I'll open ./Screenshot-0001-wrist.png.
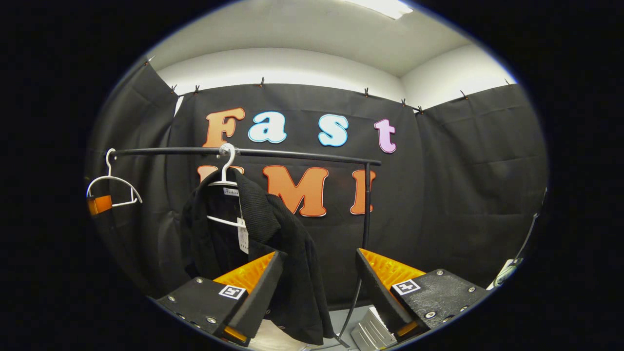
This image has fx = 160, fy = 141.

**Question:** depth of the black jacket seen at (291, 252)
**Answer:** ~9.0 inches

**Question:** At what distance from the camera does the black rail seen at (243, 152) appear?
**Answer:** ~12.8 inches

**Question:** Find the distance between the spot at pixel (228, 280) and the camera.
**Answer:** ~2.9 inches

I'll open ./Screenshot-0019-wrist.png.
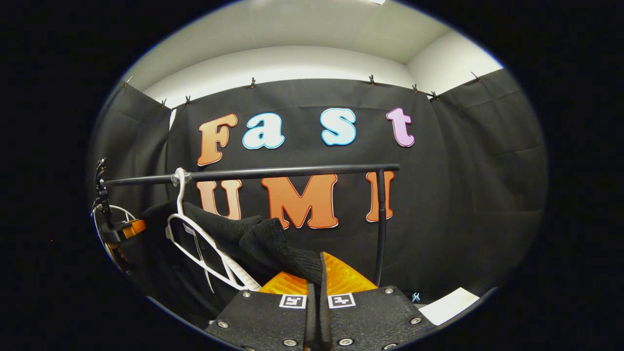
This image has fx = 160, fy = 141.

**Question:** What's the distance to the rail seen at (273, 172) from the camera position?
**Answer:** ~10.0 inches

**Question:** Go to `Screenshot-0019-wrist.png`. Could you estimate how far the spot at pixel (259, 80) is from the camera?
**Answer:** ~32.0 inches

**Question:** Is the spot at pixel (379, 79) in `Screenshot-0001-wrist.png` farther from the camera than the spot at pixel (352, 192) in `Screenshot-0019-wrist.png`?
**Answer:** yes

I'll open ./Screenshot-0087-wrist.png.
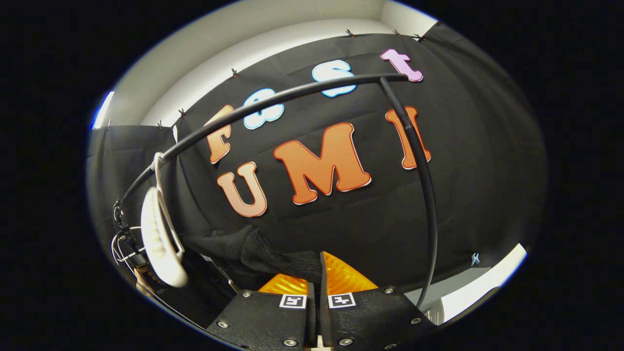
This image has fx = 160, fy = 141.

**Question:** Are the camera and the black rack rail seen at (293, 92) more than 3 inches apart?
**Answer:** yes

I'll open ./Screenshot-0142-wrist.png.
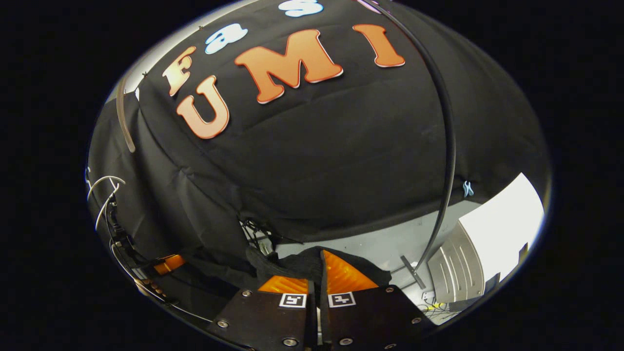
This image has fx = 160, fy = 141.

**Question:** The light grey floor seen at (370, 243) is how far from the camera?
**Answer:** ~38.8 inches

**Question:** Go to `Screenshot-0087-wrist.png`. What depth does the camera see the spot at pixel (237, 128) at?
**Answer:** ~28.9 inches

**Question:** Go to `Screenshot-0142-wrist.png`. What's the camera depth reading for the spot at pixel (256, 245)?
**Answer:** ~43.0 inches

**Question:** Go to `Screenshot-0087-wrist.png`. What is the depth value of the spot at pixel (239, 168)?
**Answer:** ~29.7 inches

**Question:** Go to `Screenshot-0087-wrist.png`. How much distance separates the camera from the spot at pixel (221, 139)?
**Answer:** ~30.0 inches

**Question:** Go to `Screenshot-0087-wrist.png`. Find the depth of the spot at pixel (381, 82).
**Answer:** ~6.5 inches

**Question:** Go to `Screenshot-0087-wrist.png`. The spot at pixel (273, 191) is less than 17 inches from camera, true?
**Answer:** no

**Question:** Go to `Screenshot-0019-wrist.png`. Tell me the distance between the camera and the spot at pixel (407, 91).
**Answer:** ~31.2 inches

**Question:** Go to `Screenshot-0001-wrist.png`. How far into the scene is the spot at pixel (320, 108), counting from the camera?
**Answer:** ~36.7 inches

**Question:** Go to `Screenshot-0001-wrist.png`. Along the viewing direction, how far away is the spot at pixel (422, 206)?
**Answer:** ~40.1 inches

